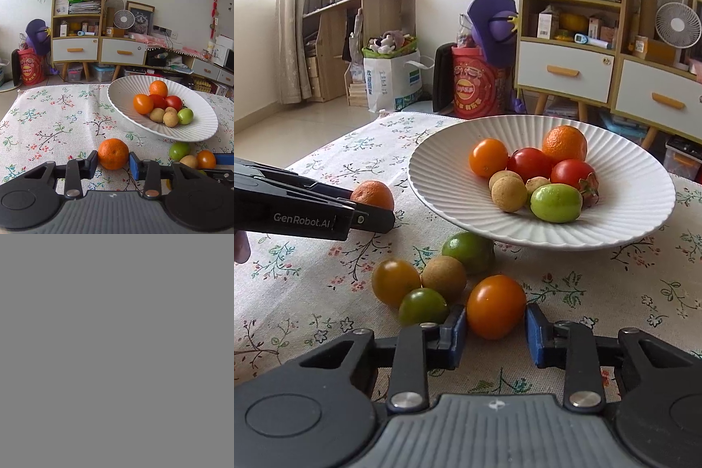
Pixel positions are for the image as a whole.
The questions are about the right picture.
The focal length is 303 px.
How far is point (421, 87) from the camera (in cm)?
145.0
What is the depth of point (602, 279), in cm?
18.5
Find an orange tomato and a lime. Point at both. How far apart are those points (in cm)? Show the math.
Orange tomato: at (495, 306), depth ≈ 12.7 cm
Lime: at (468, 252), depth ≈ 17.5 cm
Offset across the image ≈ 2.7 cm
Depth offset = 17.5 − 12.7 = 4.8 cm
Distance = √(offset across the image² + depth offset²) = √(2.7² + 4.8²) = 5.5 cm
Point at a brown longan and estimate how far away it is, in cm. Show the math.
Position in the image: (443, 278)
Edges: (426, 265), (464, 287)
Size in pixels = √((464 − 426)² + (287 − 265)²) = 44 px
Physical size ≈ 2.4 cm
Depth = focal length × physical size / size in pixels = 303 × 2.4 / 44 = 16.5 cm
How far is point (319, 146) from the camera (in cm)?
114.2
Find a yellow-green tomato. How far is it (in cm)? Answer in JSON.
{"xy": [423, 307], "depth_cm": 14.3}
